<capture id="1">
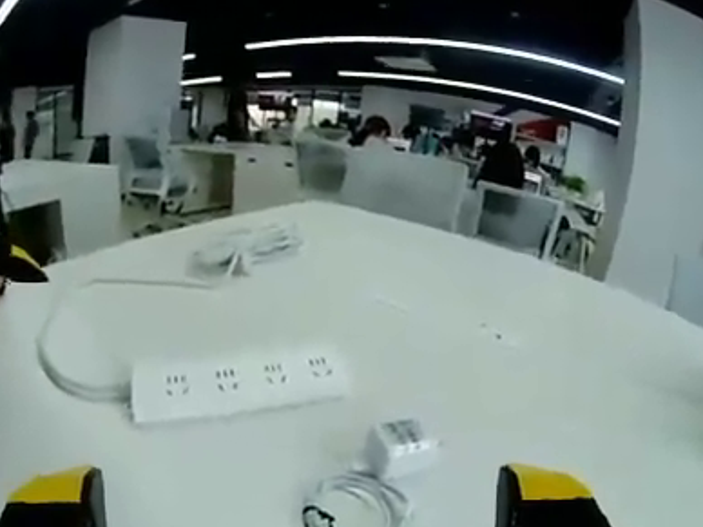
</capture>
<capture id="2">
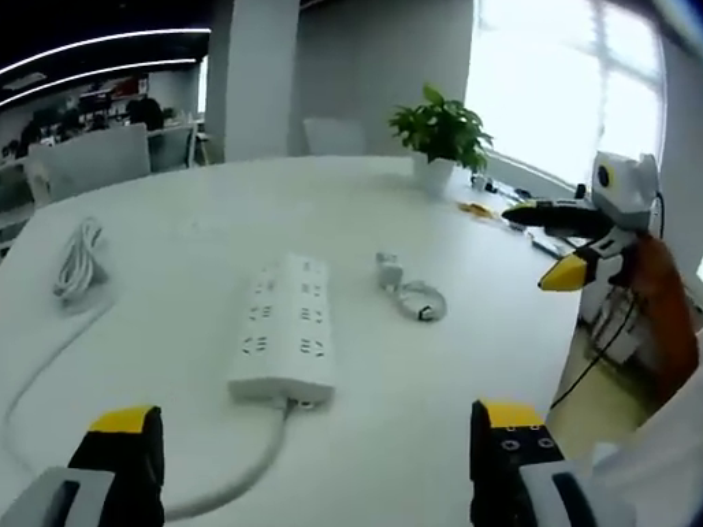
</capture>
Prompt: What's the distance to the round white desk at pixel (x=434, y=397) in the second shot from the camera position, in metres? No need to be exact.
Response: 0.24 m

